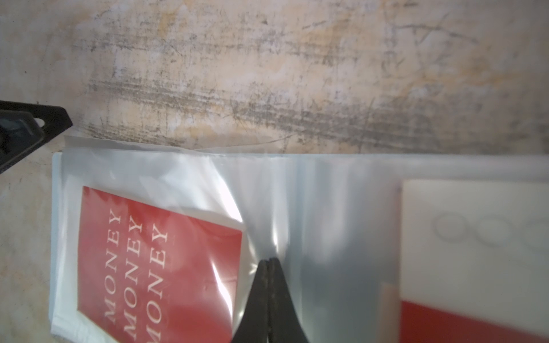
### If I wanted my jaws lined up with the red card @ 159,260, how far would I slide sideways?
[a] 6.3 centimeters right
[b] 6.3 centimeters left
b

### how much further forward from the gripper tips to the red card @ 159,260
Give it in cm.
1.2 centimeters

